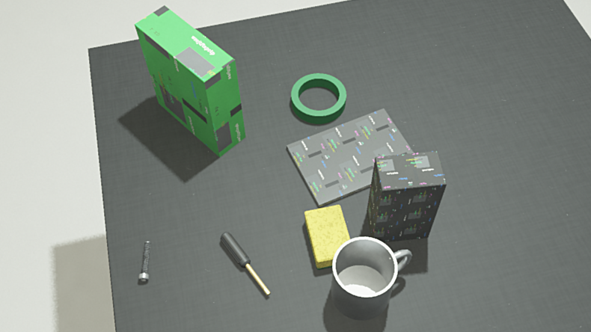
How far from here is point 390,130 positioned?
3.693 feet

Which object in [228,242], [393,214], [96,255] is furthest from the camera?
[96,255]

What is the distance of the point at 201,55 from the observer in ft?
3.182

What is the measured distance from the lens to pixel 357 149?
1.105 m

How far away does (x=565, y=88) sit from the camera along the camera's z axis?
1.184 meters

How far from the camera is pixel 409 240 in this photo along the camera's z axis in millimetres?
1018

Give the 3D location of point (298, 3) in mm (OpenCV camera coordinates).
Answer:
(10, -623, 2422)

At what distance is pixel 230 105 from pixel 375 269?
0.350 meters

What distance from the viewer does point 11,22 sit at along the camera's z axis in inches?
94.08

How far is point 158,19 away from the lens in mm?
1014

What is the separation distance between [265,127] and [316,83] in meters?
0.134

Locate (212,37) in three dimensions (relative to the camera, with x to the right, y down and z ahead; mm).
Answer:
(-165, -258, 1270)

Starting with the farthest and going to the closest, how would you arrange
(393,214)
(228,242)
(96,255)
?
(96,255) > (228,242) > (393,214)

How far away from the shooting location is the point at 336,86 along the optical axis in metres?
1.166

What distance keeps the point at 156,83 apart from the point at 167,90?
3.1 cm

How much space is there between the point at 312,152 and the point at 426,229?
0.795 feet

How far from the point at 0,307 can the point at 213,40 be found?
3.452 ft

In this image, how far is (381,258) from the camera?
3.089 feet

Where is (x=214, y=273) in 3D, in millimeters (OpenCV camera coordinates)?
(-126, 167, 993)

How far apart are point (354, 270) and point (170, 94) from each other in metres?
0.434

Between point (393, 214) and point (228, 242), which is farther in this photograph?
point (228, 242)
